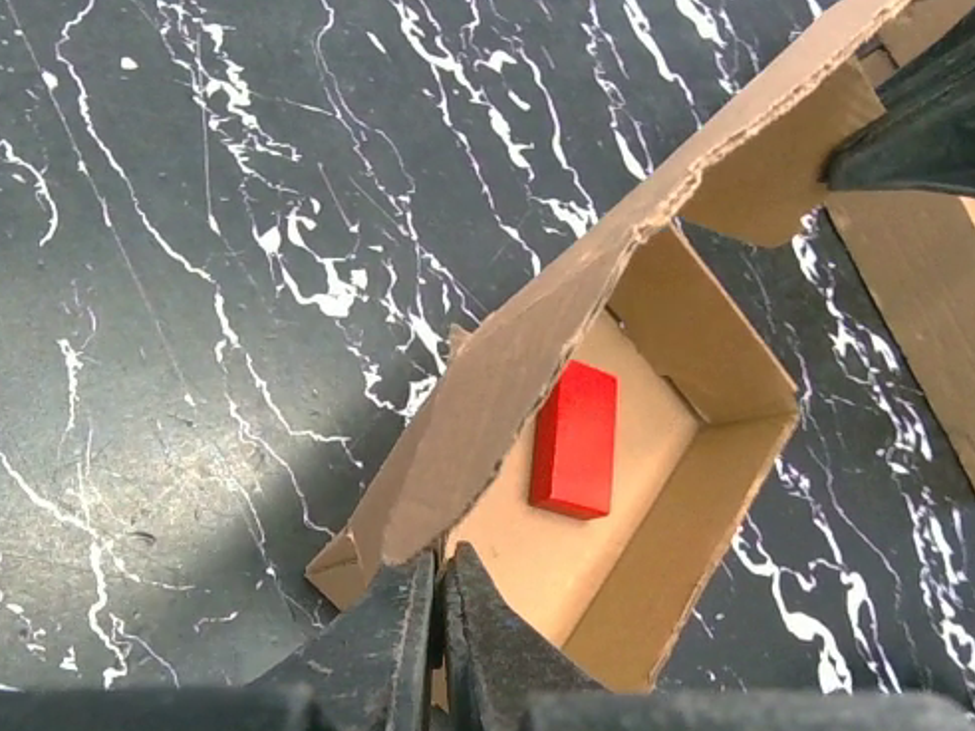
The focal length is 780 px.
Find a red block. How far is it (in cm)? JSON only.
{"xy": [576, 439], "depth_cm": 29.4}
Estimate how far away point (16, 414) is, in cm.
21.9
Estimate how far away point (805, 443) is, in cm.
38.9
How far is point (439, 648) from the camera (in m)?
0.119
